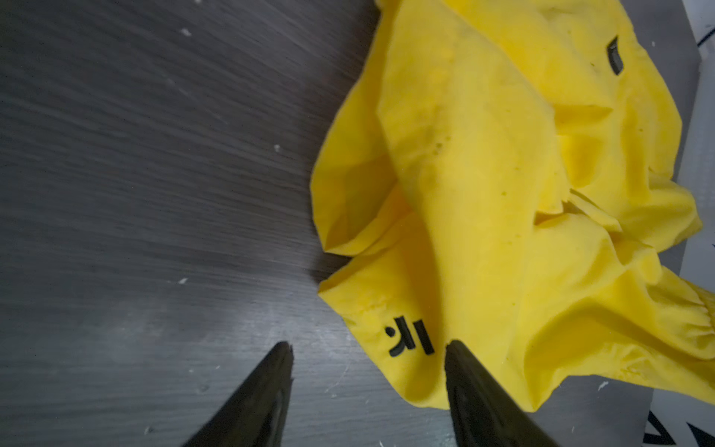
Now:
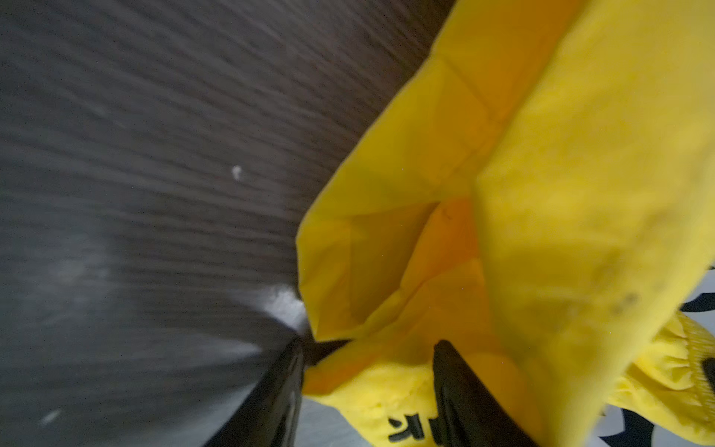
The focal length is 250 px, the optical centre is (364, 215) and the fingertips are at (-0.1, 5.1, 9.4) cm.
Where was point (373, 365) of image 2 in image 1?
[363, 269]
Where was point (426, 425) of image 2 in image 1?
[414, 332]
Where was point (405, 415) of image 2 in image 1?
[394, 318]
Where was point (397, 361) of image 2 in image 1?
[380, 268]
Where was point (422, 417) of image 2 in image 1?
[408, 320]
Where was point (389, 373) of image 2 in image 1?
[375, 276]
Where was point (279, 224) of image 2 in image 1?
[300, 179]
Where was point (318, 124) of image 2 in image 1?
[318, 121]
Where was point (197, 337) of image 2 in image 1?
[256, 247]
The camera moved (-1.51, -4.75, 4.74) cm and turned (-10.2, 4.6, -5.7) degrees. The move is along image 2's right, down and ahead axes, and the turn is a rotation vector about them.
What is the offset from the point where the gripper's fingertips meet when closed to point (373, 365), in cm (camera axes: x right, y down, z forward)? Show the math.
Same point in image 1: (363, 269)
Lens distortion: small
Without the rotation = (363, 269) rotated by (10.2, -4.6, 5.7) degrees = (340, 223)
Shift in y = 223 − 365 = -142 px
Pixels from centre = 223 − 215 = 8 px
Depth = (focal length × move down − pixels from centre × move ahead) ÷ shift = (250 × (-4.75) − 8 × 4.74) ÷ (-142) = (-1187.5 − 37.92) ÷ (-142) = -1225.42 ÷ (-142) = 8.6 cm
Right of the camera ≈ 0.3 cm
Down from the camera ≈ 4.9 cm
From the fingertips = (right, down, depth) − fingertips = (0.3, 4.9, 8.6) − (-0.1, 5.1, 9.4) = (0.4, -0.2, -0.8) cm
Between the fingers? yes
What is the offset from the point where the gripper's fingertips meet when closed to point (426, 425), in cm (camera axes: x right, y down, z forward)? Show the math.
Same point in image 1: (414, 332)
Lens distortion: small
Without the rotation = (414, 332) rotated by (10.2, -4.6, 5.7) degrees = (382, 284)
Shift in y = 284 − 425 = -141 px
Pixels from centre = 284 − 215 = 69 px
Depth = (focal length × move down − pixels from centre × move ahead) ÷ shift = (250 × (-4.75) − 69 × 4.74) ÷ (-141) = (-1187.5 − 327.06) ÷ (-141) = -1514.56 ÷ (-141) = 10.7 cm
Right of the camera ≈ 2.7 cm
Down from the camera ≈ 8.4 cm
From the fingertips = (right, down, depth) − fingertips = (2.7, 8.4, 10.7) − (-0.1, 5.1, 9.4) = (2.8, 3.3, 1.3) cm
Between the fingers? no
